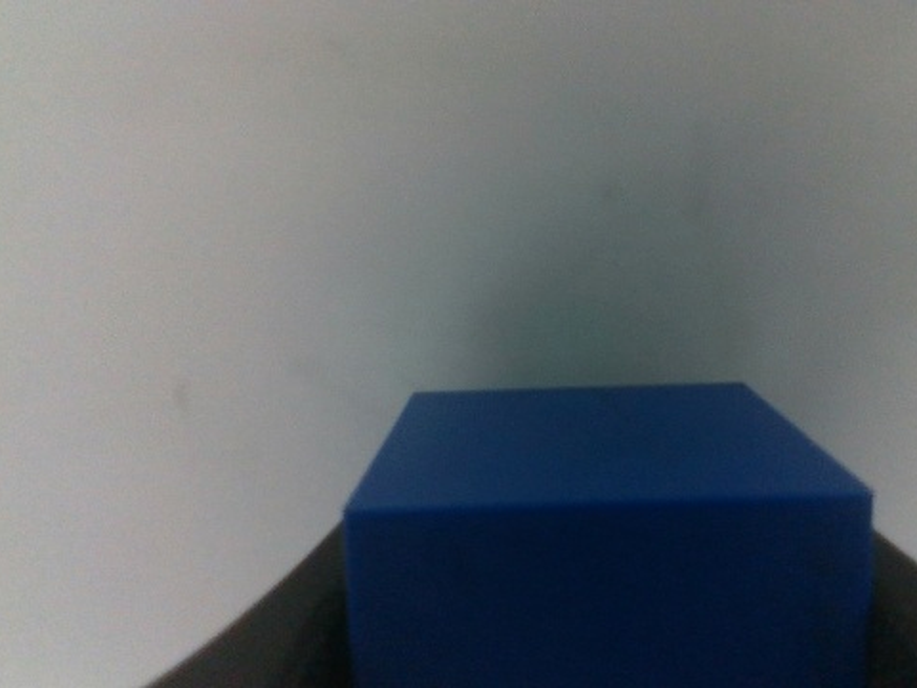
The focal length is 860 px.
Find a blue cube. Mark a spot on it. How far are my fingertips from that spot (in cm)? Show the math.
Where the fingertips would meet: at (596, 556), depth ≈ 11.9 cm
Blue cube: at (606, 536), depth ≈ 9.3 cm
Forward = object depth − fingertip depth = 9.3 − 11.9 = -2.6 cm
Right of the fingertips ≈ 0.0 cm
Down from the fingertips ≈ -0.8 cm
Total distance = √(forward² + right² + down²) = √((-2.6)² + 0.0² + (-0.8)²) = 2.7 cm
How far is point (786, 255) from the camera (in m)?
0.149
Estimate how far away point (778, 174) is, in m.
0.146
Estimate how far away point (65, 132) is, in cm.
13.9
